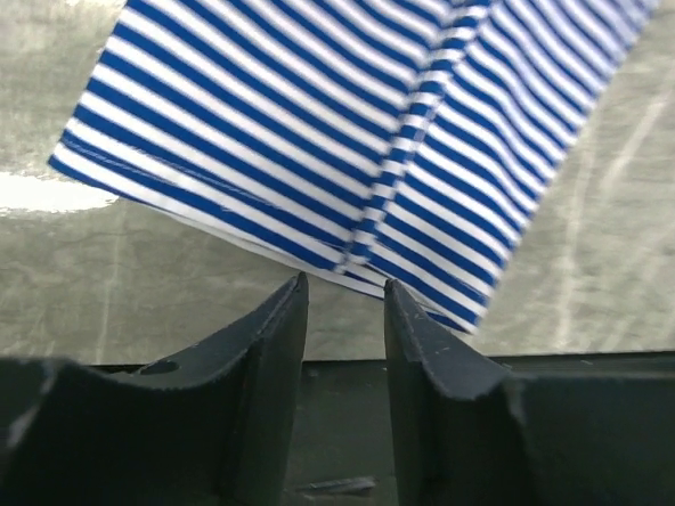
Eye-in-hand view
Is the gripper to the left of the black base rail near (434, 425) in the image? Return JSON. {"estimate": true}
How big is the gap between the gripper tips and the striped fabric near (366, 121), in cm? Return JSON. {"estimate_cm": 7}
